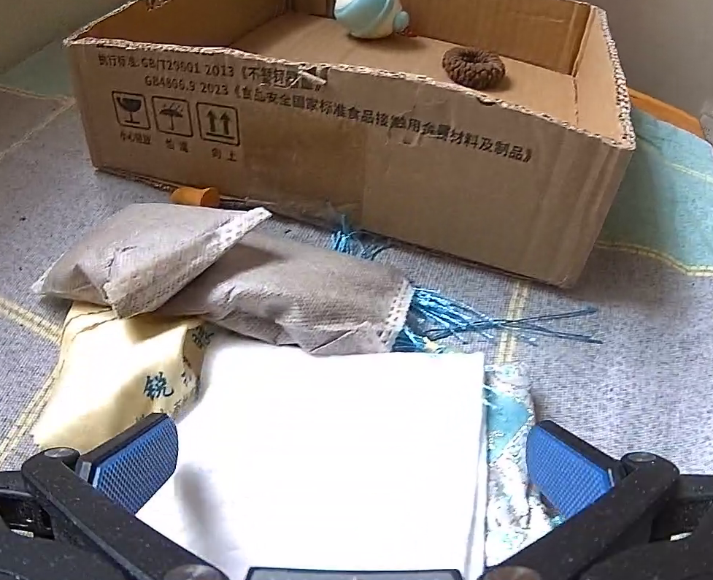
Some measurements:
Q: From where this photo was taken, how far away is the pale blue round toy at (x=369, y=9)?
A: I'd say 14in.
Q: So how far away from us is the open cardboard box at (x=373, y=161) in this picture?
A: Maybe 8in.
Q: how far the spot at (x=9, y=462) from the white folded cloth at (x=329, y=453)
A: roughly 5in
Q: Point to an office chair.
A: There isn't an office chair in this view.
